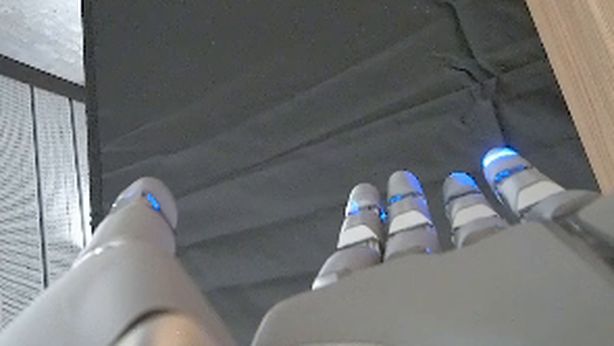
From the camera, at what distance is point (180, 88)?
90.1cm

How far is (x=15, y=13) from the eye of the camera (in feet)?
4.738

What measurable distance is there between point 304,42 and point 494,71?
0.309 metres

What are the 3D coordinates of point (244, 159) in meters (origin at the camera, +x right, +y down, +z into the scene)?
(-0.113, -0.024, 0.816)

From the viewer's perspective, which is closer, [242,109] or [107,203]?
[242,109]

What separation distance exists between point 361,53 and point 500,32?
0.205m

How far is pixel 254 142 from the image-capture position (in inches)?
31.95

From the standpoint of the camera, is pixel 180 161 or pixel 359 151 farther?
pixel 180 161

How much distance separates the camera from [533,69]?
24.45 inches

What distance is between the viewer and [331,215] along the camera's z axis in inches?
29.16

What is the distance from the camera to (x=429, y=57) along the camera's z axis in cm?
68.6

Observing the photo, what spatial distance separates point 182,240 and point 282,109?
0.290 m

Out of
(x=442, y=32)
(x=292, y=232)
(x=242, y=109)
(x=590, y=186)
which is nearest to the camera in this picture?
(x=590, y=186)

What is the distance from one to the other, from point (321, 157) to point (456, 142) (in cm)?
21.0

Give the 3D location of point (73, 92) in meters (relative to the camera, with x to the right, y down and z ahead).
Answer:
(-1.011, -0.321, 1.927)

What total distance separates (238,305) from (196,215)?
167 millimetres

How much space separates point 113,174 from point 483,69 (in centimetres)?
72.0

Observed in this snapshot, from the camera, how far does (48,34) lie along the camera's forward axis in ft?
5.208

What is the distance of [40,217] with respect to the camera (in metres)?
1.647

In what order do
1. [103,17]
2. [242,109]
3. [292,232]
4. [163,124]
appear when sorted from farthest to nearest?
[103,17], [163,124], [242,109], [292,232]

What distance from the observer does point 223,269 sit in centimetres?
81.1

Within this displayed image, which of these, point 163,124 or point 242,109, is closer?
point 242,109

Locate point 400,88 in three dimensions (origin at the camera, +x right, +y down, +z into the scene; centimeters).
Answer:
(14.1, -12.0, 70.4)
